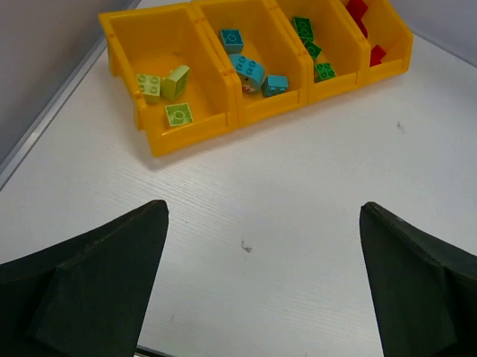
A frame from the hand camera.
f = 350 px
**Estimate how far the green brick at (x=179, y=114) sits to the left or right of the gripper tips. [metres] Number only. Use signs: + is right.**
-0.120

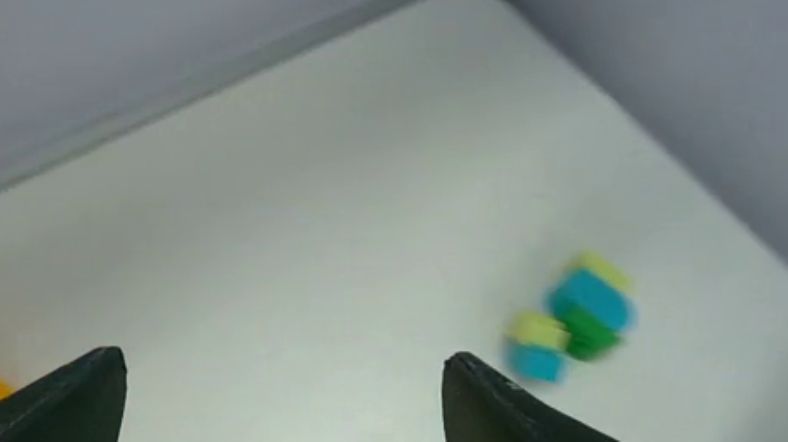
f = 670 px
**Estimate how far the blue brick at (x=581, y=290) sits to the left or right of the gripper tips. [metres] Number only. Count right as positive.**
+0.226

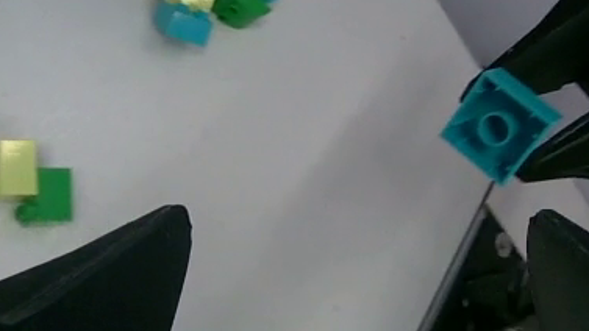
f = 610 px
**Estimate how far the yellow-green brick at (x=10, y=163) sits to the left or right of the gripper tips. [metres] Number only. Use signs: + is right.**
-0.199

